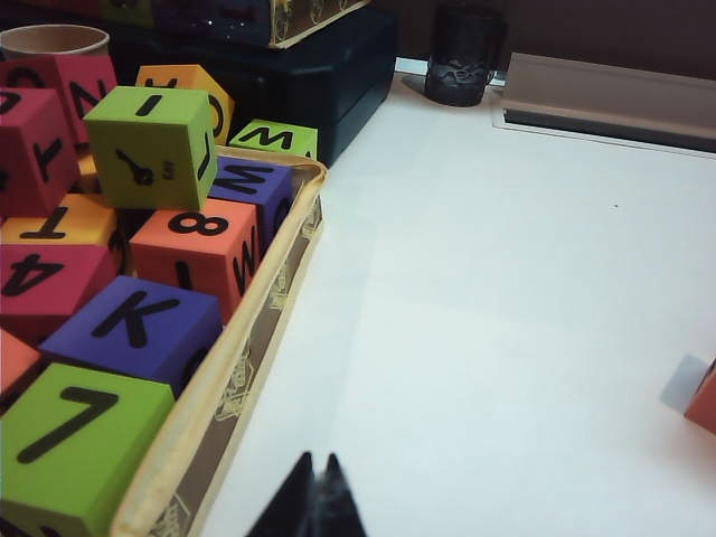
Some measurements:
Prompt: How far is the green block in front of your fingers, counting only the gripper's forward direction? Reply in plain English.
Response: Still 7.7 inches.

Prompt: Could you tell me the side and height adjustment to line the gripper up with the green block? Reply in plain English.
Response: About 4.1 inches left and 0.3 inches up.

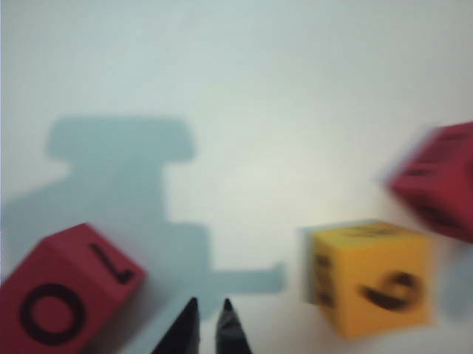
Prompt: How far is the pink-red block at pixel x=66, y=291 in front of your fingers, counting only the gripper's forward direction? Reply in plain English.
Response: Still 2.0 inches.

